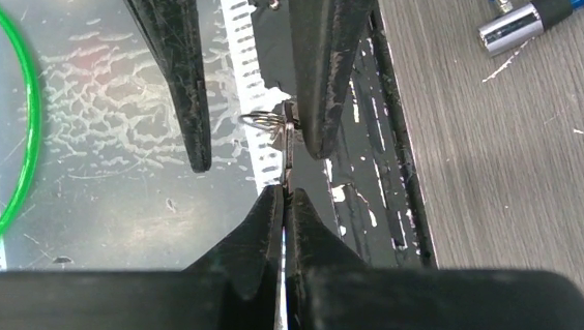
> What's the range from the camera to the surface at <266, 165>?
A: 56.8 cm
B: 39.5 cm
B
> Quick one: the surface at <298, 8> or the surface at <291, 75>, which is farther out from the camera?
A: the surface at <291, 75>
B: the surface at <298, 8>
A
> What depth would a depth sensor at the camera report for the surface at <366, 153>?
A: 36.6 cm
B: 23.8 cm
A
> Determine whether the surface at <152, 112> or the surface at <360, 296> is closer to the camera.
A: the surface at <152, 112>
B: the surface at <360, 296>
B
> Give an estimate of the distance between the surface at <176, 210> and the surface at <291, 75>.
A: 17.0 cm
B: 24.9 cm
A
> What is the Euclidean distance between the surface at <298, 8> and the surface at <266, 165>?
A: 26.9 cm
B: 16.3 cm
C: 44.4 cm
A
